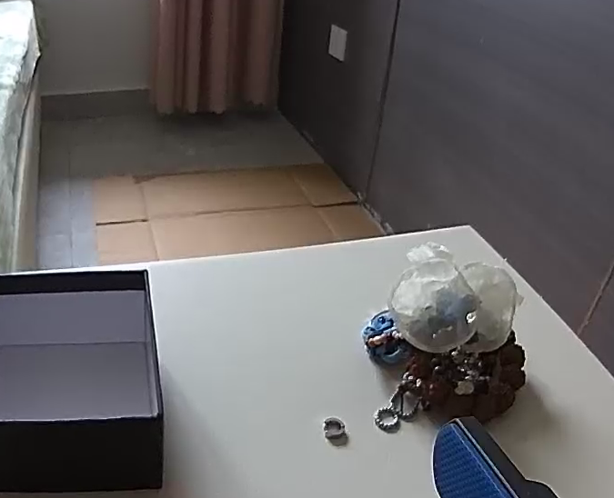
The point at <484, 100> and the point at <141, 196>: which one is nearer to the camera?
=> the point at <484, 100>
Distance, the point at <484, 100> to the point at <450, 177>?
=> 18.8 centimeters
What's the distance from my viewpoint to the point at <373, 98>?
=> 135.9 centimeters
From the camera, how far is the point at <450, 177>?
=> 111.5 centimeters
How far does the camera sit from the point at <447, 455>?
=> 10.7 centimeters
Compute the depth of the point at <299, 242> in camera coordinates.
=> 128.8 centimeters
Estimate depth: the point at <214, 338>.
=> 36.6 centimeters
